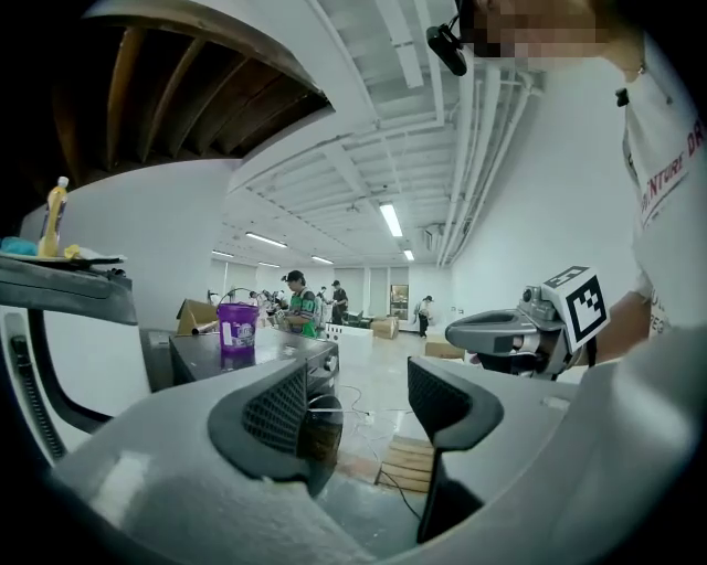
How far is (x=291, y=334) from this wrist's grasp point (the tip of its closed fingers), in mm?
892

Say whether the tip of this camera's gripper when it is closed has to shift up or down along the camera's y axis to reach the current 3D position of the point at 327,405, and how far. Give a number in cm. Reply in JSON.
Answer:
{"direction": "down", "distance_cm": 44.7}

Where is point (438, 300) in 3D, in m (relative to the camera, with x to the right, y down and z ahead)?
(2.340, 0.622, 4.453)

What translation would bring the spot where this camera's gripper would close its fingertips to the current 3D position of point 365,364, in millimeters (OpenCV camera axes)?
(173, 1602, 2891)

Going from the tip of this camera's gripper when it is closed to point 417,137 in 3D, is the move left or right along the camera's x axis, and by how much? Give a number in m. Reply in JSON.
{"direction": "right", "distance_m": 0.595}

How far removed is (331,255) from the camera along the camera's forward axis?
5.219 meters

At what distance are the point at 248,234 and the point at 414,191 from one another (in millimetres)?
3501

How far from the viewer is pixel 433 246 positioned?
12.560 ft

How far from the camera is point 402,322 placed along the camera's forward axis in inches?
187.43

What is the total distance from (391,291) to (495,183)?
3.881 metres

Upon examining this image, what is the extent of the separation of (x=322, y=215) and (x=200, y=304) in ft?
8.479

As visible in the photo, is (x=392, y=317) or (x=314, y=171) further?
(x=392, y=317)

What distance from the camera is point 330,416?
54.4 centimetres

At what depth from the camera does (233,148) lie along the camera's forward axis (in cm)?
115.1

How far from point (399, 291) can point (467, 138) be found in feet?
14.189

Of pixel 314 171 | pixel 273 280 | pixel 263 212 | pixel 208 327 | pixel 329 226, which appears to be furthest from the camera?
pixel 273 280

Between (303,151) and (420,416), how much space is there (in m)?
1.862

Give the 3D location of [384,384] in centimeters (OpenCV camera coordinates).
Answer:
(44.4, 160.8, 226.9)

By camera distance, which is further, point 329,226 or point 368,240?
point 368,240

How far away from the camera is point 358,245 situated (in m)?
4.782

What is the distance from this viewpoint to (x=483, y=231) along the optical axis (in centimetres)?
208.6

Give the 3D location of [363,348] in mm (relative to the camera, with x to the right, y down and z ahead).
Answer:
(157, 1314, 3020)

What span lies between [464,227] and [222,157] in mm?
3795

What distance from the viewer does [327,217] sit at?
3213 mm

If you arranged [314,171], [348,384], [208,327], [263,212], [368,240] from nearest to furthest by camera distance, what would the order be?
[208,327], [314,171], [348,384], [263,212], [368,240]

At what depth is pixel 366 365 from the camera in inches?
117.57

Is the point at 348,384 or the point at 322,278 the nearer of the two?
the point at 348,384
